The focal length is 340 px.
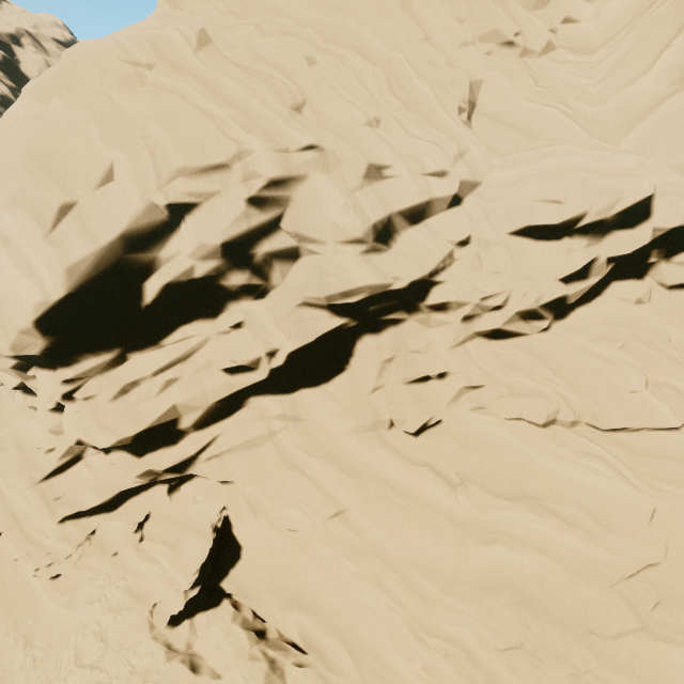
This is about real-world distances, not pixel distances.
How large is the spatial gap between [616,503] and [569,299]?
21.2 ft

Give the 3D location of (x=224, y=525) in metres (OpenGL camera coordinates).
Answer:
(-4.35, -6.81, -12.70)

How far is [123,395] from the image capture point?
11234mm

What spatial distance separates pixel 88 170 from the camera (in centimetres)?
874

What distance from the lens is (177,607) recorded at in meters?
11.1

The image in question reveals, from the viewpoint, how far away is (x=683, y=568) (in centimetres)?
905

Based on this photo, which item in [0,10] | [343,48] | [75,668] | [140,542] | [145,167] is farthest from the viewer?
[0,10]

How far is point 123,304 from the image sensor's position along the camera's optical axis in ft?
32.9

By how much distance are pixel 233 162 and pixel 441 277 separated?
22.6ft

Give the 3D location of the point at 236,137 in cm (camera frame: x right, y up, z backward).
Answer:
(-271, 526, -880)

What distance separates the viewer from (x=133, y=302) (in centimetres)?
1010

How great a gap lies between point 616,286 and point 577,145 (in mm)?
5075

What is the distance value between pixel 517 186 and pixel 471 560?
11858 millimetres

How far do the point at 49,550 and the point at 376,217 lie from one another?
17480 mm

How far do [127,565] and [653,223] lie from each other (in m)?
21.1

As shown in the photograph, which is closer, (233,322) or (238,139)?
(238,139)

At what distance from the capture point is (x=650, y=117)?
38.4ft

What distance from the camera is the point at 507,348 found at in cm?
1211

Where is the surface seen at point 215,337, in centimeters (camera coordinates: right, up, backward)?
(-418, 16, -1130)

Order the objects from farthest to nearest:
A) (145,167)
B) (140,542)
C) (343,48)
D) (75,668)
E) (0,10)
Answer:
(0,10) > (140,542) > (343,48) > (75,668) > (145,167)

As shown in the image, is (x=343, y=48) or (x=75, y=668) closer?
(x=75, y=668)

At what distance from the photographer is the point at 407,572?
10516 millimetres

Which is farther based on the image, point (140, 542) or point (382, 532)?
point (140, 542)
